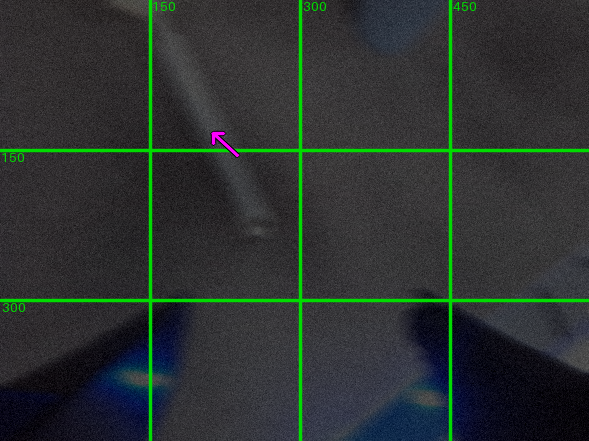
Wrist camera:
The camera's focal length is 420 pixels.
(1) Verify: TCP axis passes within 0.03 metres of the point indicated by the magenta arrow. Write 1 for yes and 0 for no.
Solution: 0
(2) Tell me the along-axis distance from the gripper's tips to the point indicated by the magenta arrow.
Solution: 0.207 metres
